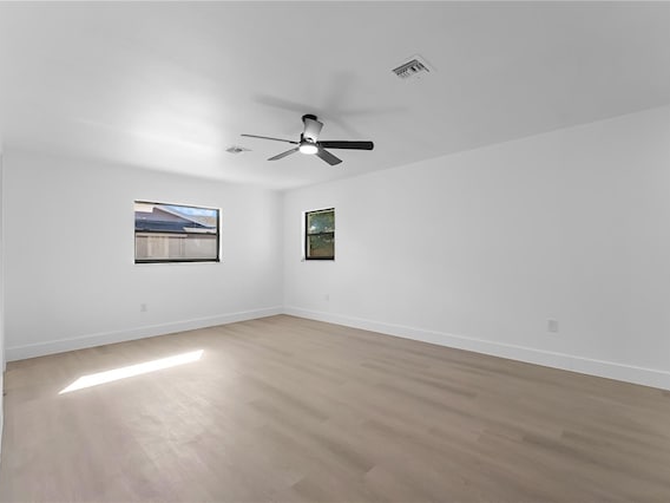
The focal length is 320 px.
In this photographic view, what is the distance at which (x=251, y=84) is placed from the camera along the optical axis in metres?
2.55

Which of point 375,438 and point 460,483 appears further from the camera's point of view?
point 375,438

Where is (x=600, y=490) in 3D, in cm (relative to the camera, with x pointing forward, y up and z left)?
(163, -124, -138)

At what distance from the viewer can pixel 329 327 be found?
5.40m

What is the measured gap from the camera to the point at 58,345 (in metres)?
4.22

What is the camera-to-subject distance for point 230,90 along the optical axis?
2628mm

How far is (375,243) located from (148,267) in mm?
3494

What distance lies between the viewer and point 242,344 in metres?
4.48

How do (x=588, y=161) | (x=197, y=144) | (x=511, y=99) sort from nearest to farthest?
1. (x=511, y=99)
2. (x=588, y=161)
3. (x=197, y=144)

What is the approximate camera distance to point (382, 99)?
2.75 metres

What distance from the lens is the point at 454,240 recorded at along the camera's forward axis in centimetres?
423

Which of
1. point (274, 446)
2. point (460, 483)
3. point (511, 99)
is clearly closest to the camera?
point (460, 483)

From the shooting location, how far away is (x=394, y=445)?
2052 mm

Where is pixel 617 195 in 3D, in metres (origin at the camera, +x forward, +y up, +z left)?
(3.08, 0.55, -2.78)

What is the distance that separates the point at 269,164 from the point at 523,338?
3.97m

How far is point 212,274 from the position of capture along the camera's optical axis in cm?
576

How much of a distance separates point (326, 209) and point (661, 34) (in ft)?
15.3

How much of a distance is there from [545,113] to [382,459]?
3.28 m

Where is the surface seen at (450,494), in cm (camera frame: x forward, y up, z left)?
(164, -124, -59)

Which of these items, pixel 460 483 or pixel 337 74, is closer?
pixel 460 483

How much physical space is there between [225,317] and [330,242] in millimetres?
2282

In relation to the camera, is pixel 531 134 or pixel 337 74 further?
pixel 531 134

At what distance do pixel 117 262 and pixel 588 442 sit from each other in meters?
5.55
